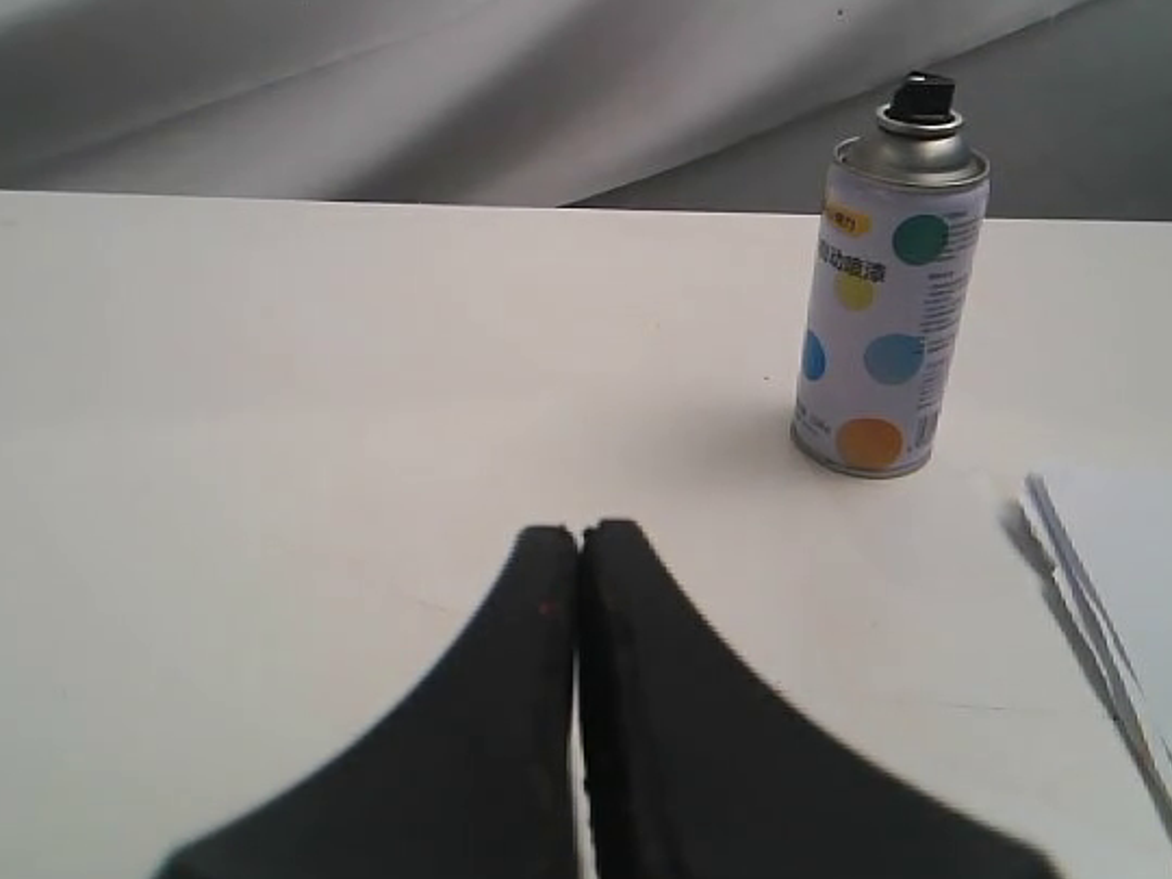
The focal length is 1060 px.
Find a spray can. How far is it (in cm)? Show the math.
Location: (903, 209)
Edge pixels: (845, 472), (932, 75)
Apparent size = √((932 - 845)² + (472 - 75)²) = 406 px
True size ≈ 16.3 cm
Depth = focal length × true size / apparent size = 1060 × 16.3 / 406 = 42.6 cm
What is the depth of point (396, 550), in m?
0.41
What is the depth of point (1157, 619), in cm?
37.4
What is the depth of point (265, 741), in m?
0.33
